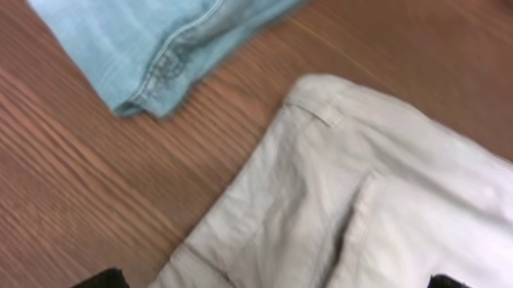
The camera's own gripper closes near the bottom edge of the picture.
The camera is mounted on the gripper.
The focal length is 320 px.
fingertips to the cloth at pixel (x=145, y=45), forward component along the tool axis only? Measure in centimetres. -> 17.0
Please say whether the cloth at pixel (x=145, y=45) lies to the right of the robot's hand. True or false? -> False
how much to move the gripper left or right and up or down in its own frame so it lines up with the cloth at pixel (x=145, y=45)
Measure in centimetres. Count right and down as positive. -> [-9.4, -5.7]
